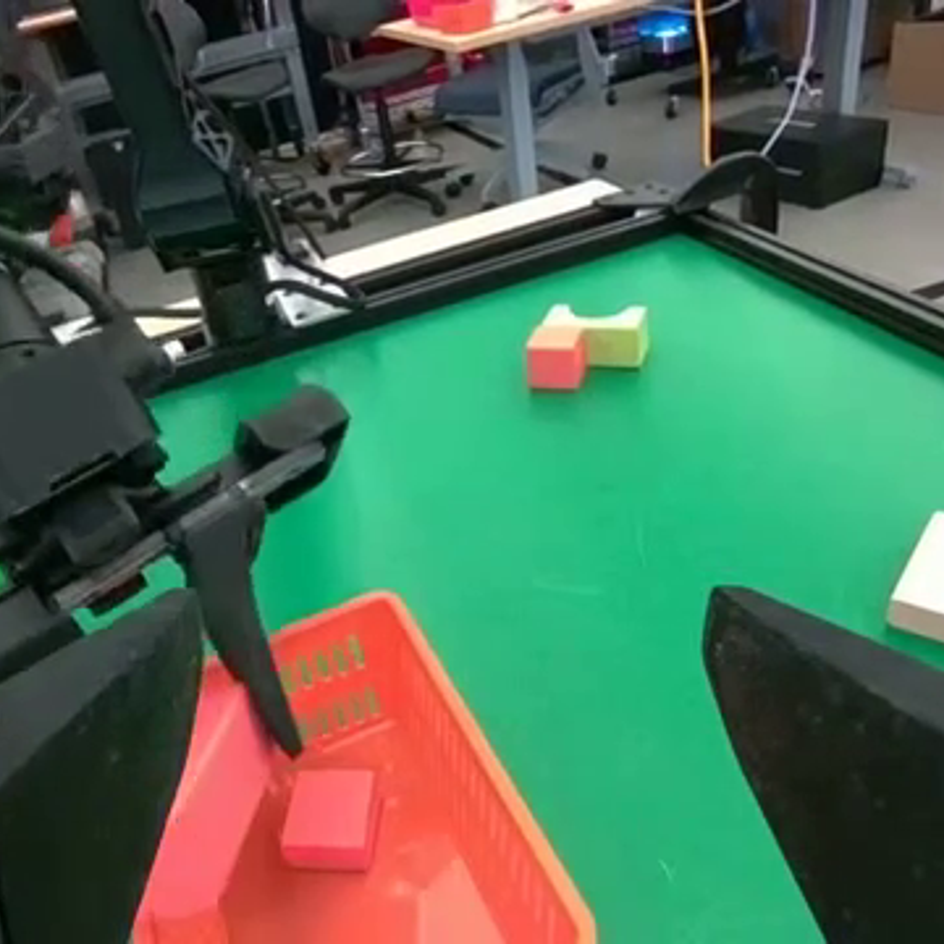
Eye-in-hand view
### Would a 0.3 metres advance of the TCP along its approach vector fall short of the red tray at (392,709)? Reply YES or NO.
NO

